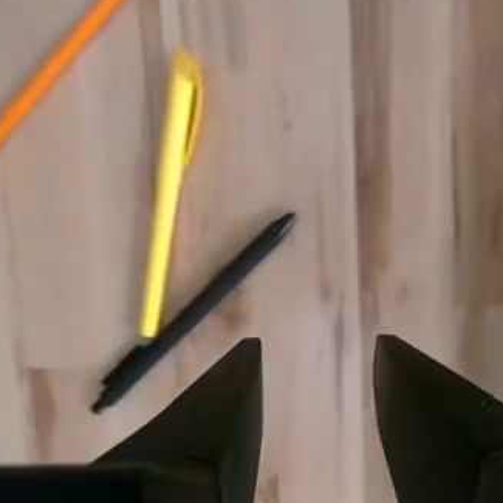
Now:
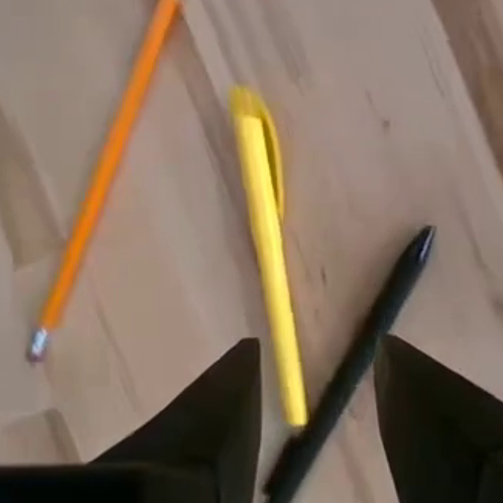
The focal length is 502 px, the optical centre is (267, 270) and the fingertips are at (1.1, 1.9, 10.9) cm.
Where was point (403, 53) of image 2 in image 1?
[317, 76]
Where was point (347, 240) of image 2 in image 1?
[229, 202]
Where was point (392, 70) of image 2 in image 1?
[305, 86]
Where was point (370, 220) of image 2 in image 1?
[251, 193]
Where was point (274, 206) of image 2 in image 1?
[182, 157]
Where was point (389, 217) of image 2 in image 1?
[265, 196]
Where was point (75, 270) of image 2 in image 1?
out of view
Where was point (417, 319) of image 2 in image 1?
[263, 279]
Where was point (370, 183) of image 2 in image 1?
[260, 166]
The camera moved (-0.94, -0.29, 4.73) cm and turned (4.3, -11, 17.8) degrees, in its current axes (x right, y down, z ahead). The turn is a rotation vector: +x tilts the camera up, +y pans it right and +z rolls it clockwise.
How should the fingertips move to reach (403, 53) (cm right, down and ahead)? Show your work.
Same point in image 1: (317, 76)
Lens distortion: small
Corrected for the turn = (317, 76) rotated by (-4.3, 11, -17.8) degrees = (356, 92)
Shift in x = 356 - 403 = -47 px
Pixels from centre = 356 - 267 = 89 px
Depth = (focal length * move right - pixels from centre * move ahead) / shift = (502 * (-0.94) - 89 * 4.73) / (-47) = (-471.88 - 420.97) / (-47) = -892.85 / (-47) = 19.0 cm
Right of the camera = (x - centre x) * depth / focal length = (403 - 267) * 19.0 / 502 = 5.1 cm
Down from the camera = (y - centre y) * depth / focal length = (53 - 270) * 19.0 / 502 = -8.2 cm
Offset = (right, down, depth) - fingertips = (5.1, -8.2, 19.0) - (1.1, 1.9, 10.9) = (4.0, -10.1, 8.1) cm
If I closed now, would that point be between the fingertips? no
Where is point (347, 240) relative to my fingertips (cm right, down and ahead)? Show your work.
Same point in image 1: (229, 202)
Lens distortion: small
Corrected for the turn = (229, 202) rotated by (-4.3, 11, -17.8) degrees = (311, 239)
Shift in x = 311 - 347 = -36 px
Pixels from centre = 311 - 267 = 44 px
Depth = (focal length * move right - pixels from centre * move ahead) / shift = (502 * (-0.94) - 44 * 4.73) / (-36) = (-471.88 - 208.12) / (-36) = -680 / (-36) = 18.9 cm
Right of the camera = (x - centre x) * depth / focal length = (347 - 267) * 18.9 / 502 = 3.0 cm
Down from the camera = (y - centre y) * depth / focal length = (240 - 270) * 18.9 / 502 = -1.1 cm
Offset = (right, down, depth) - fingertips = (3.0, -1.1, 18.9) - (1.1, 1.9, 10.9) = (1.9, -3.0, 8.0) cm
If I closed now, would that point be between the fingertips? no
